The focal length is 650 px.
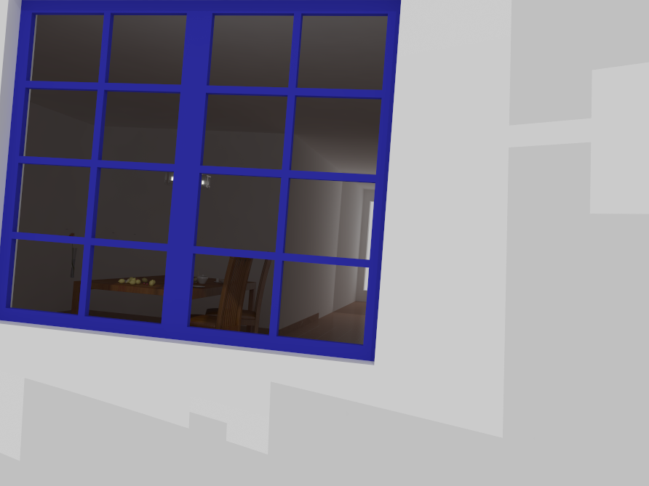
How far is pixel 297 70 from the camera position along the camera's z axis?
2.61 metres

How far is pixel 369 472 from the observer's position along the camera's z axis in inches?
95.9

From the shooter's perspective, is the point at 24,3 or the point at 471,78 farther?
the point at 24,3

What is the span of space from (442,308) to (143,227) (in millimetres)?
6458

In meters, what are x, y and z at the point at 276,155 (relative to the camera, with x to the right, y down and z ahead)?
(-0.59, -1.08, 7.92)

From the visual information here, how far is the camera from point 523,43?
2362 millimetres

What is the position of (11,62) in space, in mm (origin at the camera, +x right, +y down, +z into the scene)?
(-1381, -796, 2821)

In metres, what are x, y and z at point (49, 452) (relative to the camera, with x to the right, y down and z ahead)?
(-1.14, 0.87, 2.69)

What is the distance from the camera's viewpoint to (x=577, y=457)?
2299 millimetres

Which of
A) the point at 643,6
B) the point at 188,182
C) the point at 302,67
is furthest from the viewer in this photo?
the point at 302,67

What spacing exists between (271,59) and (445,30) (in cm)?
254

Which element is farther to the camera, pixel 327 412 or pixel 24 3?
pixel 24 3

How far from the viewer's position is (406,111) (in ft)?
7.99

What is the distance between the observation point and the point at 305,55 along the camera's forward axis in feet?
15.0

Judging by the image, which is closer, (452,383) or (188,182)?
(452,383)

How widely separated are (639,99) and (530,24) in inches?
18.5

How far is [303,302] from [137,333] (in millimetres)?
6386

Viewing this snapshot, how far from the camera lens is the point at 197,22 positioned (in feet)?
8.83

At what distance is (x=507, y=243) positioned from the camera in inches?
92.9

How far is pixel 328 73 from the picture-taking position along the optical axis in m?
5.02

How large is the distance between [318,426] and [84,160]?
1492 millimetres

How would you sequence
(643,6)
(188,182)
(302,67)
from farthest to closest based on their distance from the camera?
(302,67) → (188,182) → (643,6)

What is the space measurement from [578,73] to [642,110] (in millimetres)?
253
